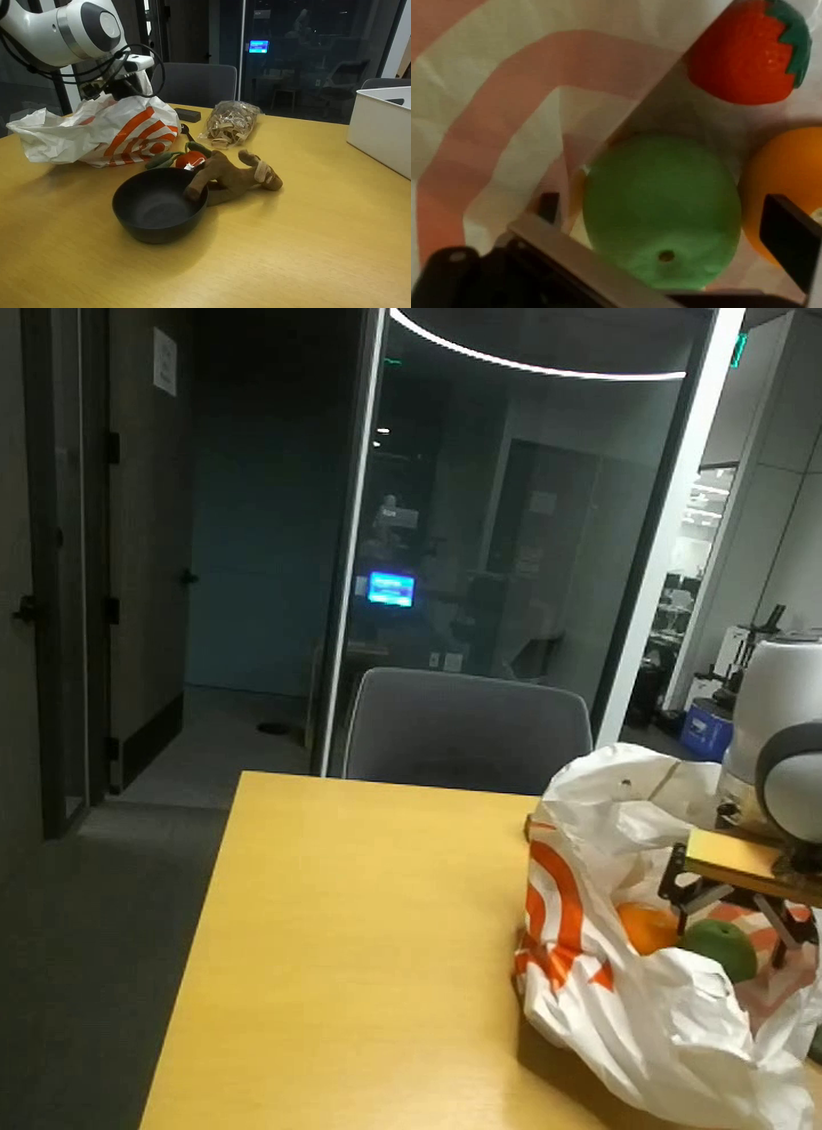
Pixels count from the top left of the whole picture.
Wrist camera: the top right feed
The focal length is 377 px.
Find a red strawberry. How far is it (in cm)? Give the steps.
Pixel: (744, 54)
Edges: (716, 19), (791, 90)
Size in the image = sqrt((791 - 716)**2 + (90 - 19)**2) = 103 px
Real size ~ 4.5 cm
Depth = focal length * real size / size in the image = 377 * 4.5 / 103 = 16.5 cm
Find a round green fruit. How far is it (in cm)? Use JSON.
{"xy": [661, 188], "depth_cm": 17.2}
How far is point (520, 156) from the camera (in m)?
0.182
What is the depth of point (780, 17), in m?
0.152
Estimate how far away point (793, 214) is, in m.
0.139
